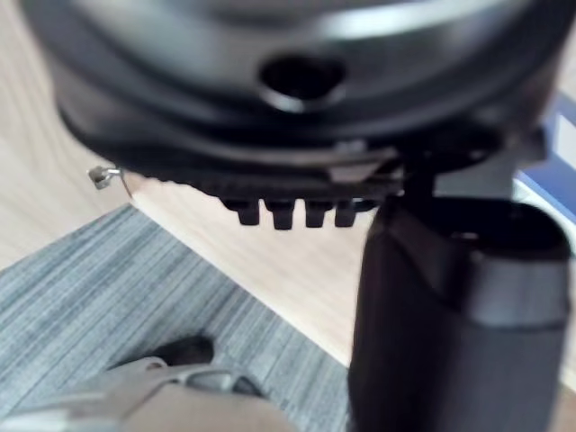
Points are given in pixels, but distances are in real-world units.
* **point <170, 210> → point <11, 89> length:** 12 inches.
* **point <234, 300> / point <13, 274> distance:** 15 inches.
* **less depth (point <11, 89> vs point <170, 210>):** Point <11, 89>.
* **estimated depth of point <107, 166>:** 17 inches.
* **point <107, 166> to point <42, 315> dist:** 11 inches.
* **point <234, 300> depth:** 22 inches.
